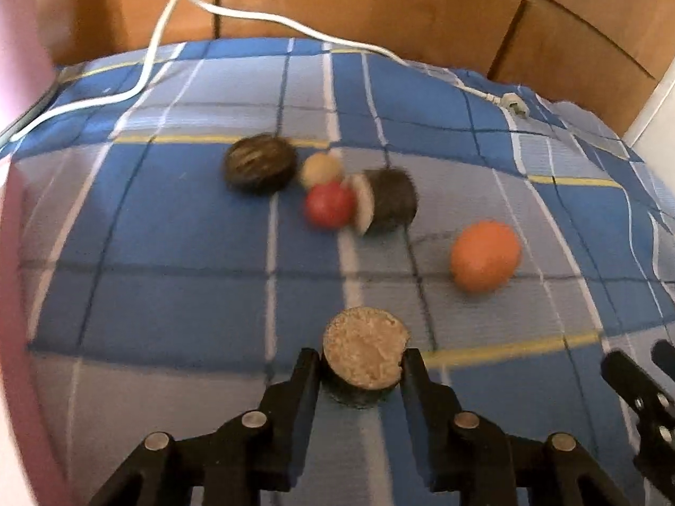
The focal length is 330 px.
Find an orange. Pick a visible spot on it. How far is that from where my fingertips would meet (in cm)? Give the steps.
Where the fingertips would meet: at (357, 355), depth ≈ 13.1 cm
Orange: at (486, 252), depth ≈ 15.1 cm
Forward = object depth - fingertip depth = 15.1 - 13.1 = 2.0 cm
Right of the fingertips ≈ 6.3 cm
Down from the fingertips ≈ -4.4 cm
Straight-line distance = sqrt(forward^2 + right^2 + down^2) = sqrt(2.0^2 + 6.3^2 + (-4.4)^2) = 7.9 cm
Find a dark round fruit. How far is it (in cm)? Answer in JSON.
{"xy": [258, 163], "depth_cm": 16.7}
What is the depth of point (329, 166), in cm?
17.8
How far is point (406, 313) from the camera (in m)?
0.158
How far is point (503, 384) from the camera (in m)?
0.145
